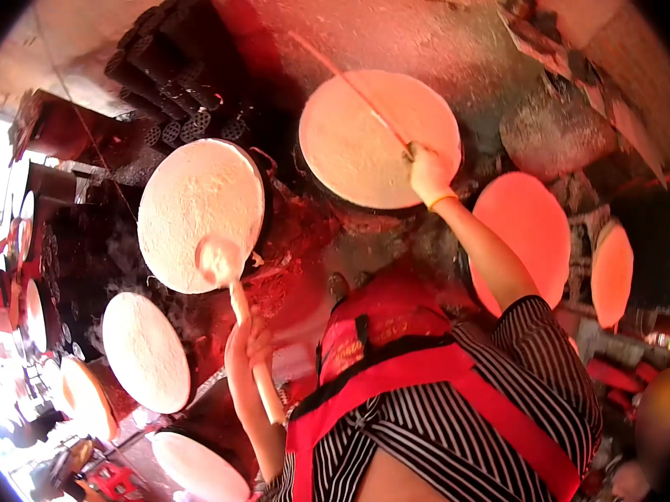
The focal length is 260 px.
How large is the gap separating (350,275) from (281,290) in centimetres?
38.3

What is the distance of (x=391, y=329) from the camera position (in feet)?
1.453

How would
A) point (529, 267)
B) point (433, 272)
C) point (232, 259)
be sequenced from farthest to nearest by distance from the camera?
point (433, 272) > point (529, 267) > point (232, 259)

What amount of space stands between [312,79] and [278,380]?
166.1 centimetres

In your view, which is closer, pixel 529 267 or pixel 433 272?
pixel 529 267

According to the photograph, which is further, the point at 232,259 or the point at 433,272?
the point at 433,272

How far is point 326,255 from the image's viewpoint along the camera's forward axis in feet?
4.509

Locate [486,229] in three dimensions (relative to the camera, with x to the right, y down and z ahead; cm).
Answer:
(24.3, -3.6, 36.2)

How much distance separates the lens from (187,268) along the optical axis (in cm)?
53.4

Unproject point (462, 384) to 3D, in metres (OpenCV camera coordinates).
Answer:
(0.123, 0.128, 0.202)

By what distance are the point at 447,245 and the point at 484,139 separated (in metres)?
1.062

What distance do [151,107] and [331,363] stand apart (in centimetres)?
113.3

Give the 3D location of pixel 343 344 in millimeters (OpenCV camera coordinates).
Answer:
(17, 182, 482)

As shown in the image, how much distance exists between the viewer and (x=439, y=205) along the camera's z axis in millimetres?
412

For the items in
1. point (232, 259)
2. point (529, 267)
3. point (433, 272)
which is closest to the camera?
point (232, 259)

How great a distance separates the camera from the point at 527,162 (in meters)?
0.773

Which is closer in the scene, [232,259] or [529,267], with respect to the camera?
[232,259]

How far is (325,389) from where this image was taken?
0.939ft

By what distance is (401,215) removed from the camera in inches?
22.20

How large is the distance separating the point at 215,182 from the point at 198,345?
456 mm

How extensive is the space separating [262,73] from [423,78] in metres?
0.743

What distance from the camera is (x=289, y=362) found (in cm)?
137.9

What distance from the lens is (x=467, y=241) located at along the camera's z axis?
0.376 meters
